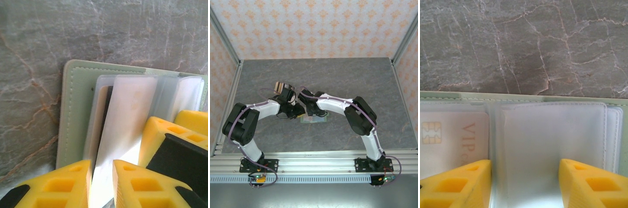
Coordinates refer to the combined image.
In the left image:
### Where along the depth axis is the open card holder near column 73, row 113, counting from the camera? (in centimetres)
The camera is 9.1 centimetres from the open card holder near column 73, row 113.

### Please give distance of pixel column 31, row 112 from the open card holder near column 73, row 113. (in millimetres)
The distance is about 22 millimetres.

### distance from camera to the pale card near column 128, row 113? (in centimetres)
It's 10.9 centimetres away.

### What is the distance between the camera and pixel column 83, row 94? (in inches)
Depth: 3.6 inches.

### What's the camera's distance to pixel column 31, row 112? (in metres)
Around 0.078 metres.

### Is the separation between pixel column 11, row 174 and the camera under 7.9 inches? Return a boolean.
true

